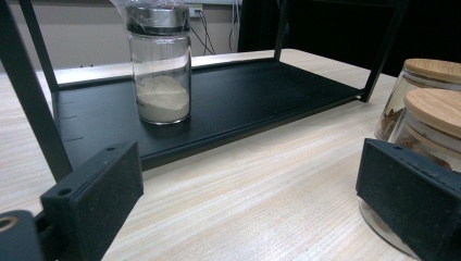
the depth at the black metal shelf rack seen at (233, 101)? approximately 30.3 centimetres
